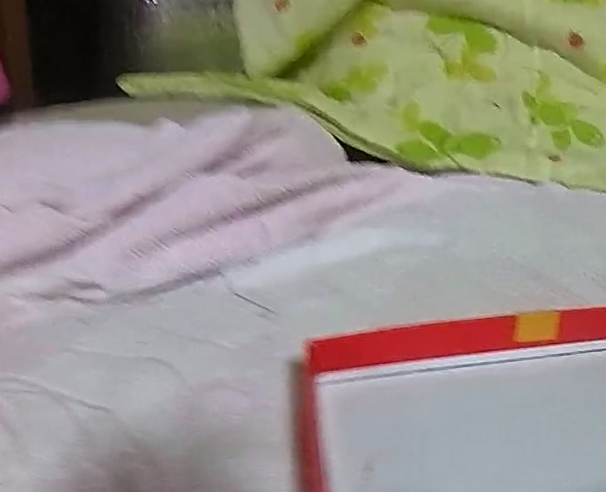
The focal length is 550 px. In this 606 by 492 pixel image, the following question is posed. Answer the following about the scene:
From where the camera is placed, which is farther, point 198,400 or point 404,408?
point 198,400

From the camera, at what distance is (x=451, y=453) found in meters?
0.234

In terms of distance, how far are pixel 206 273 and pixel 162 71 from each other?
58.0cm

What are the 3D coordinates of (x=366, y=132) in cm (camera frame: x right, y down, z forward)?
(6.1, -11.9, 56.4)

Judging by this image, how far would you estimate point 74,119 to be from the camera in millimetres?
553

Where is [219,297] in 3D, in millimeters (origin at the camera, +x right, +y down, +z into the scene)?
(-61, 35, 395)

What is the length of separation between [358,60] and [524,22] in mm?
217

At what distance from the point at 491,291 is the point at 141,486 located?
0.833 feet

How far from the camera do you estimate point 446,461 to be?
23.1 cm

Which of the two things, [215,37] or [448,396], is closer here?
[448,396]

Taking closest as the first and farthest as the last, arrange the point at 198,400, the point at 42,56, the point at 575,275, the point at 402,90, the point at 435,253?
1. the point at 198,400
2. the point at 575,275
3. the point at 435,253
4. the point at 402,90
5. the point at 42,56

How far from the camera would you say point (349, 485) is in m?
0.226

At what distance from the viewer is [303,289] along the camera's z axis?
388 mm

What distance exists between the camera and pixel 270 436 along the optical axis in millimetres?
262

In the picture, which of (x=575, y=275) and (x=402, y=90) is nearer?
(x=575, y=275)

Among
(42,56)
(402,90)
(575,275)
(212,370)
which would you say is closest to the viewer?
(212,370)

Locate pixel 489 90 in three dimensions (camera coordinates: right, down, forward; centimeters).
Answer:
(21.2, -19.6, 62.6)

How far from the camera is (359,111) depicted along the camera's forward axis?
60.0 cm

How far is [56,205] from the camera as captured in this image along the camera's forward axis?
42.5 centimetres

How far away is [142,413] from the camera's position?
0.284m

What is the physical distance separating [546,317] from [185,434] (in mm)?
204

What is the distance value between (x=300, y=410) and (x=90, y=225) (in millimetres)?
242

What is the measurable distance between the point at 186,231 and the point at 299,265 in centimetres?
9.2
